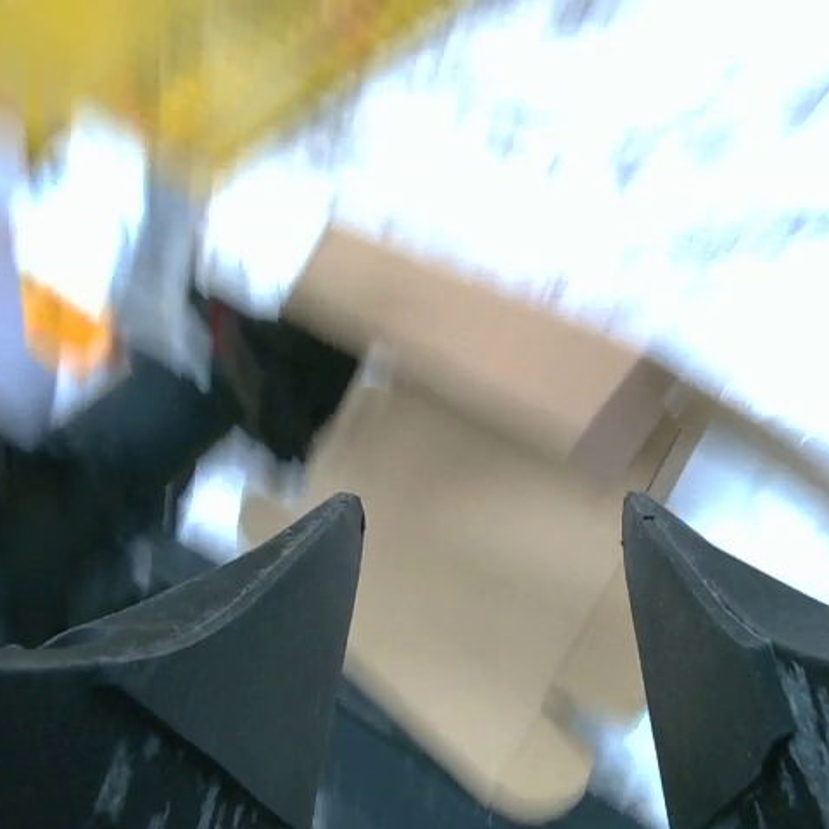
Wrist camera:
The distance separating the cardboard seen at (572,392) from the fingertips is 8.2 centimetres.
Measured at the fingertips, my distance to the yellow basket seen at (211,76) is 41.5 centimetres.
